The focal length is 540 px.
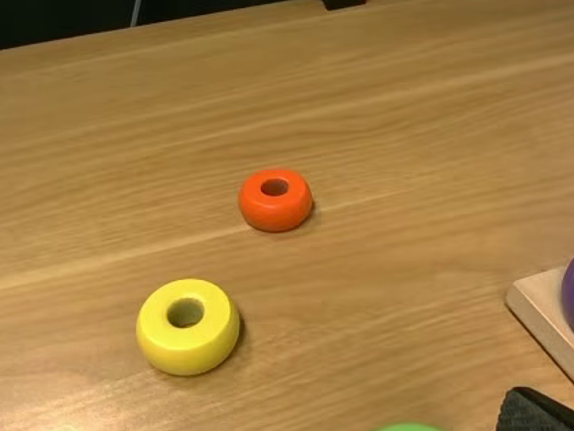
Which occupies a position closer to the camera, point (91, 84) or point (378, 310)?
point (378, 310)

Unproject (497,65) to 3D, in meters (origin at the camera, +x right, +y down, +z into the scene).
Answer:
(0.177, -0.127, 0.474)

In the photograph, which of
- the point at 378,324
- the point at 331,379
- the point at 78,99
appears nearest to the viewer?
the point at 331,379

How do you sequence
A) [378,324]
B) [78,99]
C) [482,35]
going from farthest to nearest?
[482,35], [78,99], [378,324]

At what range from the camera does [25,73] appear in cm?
49.2

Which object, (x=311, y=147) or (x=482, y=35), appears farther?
(x=482, y=35)

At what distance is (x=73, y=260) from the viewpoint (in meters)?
0.302

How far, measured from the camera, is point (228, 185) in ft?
1.156

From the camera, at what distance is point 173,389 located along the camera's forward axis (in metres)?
0.237

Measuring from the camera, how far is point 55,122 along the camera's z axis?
1.382ft

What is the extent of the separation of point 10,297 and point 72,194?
9.1 cm

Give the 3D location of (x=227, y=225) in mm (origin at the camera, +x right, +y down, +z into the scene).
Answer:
(-36, 6, 322)

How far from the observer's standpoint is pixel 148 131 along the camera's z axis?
1.339 ft

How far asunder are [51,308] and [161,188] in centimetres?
11.0

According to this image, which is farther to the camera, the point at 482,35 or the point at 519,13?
the point at 519,13

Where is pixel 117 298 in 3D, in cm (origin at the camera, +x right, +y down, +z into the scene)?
(-9.1, 4.5, 27.9)

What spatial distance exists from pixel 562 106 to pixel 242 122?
0.238 meters

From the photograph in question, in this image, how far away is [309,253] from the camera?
303 mm

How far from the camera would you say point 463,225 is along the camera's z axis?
0.319m

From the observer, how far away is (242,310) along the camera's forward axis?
27.2 cm

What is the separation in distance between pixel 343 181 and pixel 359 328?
4.66 inches

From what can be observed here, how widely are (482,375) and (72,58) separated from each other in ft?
1.518

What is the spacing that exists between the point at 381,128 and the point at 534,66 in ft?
0.542
